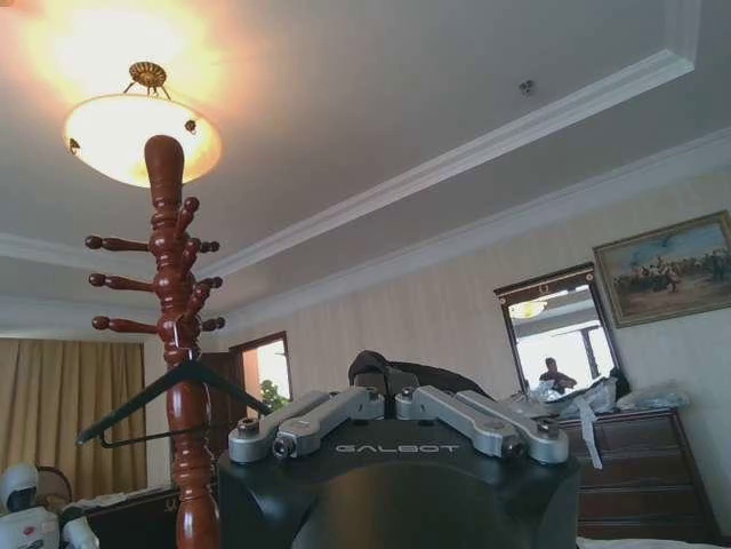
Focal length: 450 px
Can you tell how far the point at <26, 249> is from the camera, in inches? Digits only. 122
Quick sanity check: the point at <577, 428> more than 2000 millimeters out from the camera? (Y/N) Y
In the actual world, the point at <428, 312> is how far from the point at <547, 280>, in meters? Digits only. 1.05
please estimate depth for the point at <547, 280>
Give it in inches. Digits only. 134
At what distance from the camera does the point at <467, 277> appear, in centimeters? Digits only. 383
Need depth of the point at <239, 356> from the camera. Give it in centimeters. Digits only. 538
